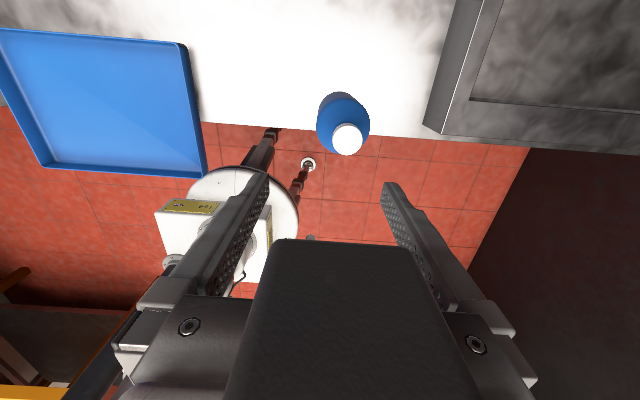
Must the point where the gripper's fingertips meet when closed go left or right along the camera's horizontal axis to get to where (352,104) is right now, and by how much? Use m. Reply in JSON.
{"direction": "right", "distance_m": 0.043}

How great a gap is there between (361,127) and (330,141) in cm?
4.9

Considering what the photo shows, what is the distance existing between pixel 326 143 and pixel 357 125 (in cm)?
5.6

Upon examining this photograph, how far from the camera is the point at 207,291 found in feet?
0.256

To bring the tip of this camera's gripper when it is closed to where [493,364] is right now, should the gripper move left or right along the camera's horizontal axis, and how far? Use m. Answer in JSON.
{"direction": "right", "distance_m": 0.034}

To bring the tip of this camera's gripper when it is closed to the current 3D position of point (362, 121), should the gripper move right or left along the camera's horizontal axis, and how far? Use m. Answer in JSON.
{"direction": "right", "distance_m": 0.057}

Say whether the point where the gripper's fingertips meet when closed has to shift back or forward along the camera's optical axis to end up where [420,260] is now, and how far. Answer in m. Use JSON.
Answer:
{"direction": "back", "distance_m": 0.069}

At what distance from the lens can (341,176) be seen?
152.7 centimetres

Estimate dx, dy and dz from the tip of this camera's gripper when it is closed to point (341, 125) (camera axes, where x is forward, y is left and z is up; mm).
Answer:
(127, -23, 86)

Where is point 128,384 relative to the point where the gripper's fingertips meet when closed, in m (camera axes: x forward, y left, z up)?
(0.113, 0.236, -0.233)

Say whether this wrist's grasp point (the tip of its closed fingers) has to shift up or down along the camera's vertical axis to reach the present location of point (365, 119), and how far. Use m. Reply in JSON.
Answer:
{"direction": "up", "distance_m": 0.110}

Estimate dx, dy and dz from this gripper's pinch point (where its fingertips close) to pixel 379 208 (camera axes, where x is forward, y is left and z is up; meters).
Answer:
(1.472, -0.416, -0.069)

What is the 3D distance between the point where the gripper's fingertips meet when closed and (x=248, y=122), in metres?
0.398

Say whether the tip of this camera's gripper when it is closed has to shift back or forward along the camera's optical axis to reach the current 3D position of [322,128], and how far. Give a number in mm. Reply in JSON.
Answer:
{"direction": "forward", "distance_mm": 178}

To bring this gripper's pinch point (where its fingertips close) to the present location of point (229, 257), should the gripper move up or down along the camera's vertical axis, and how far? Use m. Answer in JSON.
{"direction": "down", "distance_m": 0.033}

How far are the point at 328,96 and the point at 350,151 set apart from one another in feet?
0.596

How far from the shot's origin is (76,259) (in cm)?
192.6

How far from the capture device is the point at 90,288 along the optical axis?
2.095 metres

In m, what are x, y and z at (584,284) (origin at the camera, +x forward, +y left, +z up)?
(1.087, -1.238, -0.395)

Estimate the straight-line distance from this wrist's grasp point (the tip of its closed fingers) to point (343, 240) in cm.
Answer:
165.6
